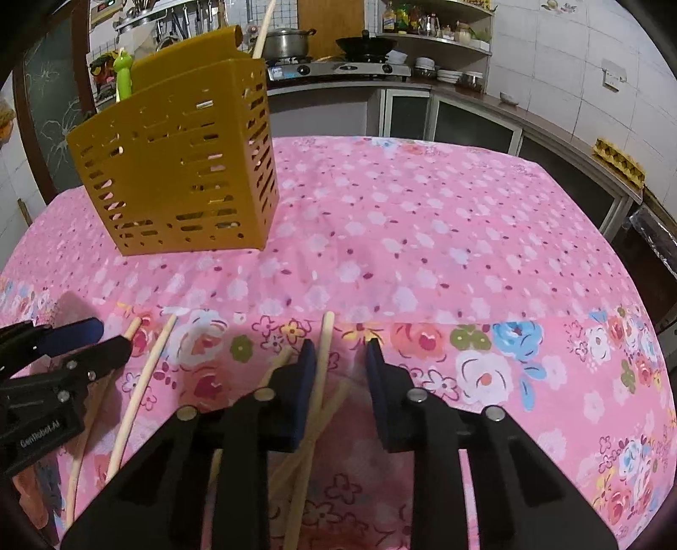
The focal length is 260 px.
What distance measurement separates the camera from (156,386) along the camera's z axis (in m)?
0.11

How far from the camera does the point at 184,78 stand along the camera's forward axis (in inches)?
3.50

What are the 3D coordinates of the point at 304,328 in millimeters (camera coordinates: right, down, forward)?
(-18, 28, 139)

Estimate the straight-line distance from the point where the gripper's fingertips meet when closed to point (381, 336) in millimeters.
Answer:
23

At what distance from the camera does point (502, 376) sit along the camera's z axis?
0.12 meters

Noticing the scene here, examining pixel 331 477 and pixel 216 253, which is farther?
pixel 216 253

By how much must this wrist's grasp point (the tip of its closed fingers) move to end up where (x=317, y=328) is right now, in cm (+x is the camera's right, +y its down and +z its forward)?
(-1.3, -0.9, 1.0)

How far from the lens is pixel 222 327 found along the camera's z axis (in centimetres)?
13.9

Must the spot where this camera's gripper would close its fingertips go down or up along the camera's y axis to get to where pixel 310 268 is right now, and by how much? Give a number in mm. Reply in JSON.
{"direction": "up", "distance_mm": 43}

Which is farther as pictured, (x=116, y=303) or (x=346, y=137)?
(x=346, y=137)

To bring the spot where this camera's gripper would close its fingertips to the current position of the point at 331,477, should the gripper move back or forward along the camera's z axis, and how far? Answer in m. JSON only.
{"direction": "back", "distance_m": 0.040}

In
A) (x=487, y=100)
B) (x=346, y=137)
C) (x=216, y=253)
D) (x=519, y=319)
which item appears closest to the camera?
(x=519, y=319)

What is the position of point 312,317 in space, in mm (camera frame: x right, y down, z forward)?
(-15, 22, 144)

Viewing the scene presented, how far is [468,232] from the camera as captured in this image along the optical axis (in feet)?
0.64

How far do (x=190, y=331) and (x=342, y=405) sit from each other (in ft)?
0.32

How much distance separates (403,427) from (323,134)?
1.22 metres

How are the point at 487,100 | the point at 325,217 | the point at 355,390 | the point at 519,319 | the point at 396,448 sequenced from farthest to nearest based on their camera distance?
the point at 487,100 > the point at 325,217 > the point at 519,319 > the point at 355,390 > the point at 396,448

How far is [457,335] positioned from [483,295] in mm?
40

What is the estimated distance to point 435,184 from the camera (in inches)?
9.59

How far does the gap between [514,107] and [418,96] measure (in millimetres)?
541

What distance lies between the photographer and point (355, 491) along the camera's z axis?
0.09 metres

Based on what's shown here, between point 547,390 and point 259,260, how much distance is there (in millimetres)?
207

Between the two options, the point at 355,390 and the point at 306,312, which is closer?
the point at 355,390

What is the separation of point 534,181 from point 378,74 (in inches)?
41.21

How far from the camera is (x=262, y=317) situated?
0.14 m

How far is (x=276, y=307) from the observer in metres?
0.15

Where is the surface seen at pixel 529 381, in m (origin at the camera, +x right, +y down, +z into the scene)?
(0.111, 0.060, 0.112)
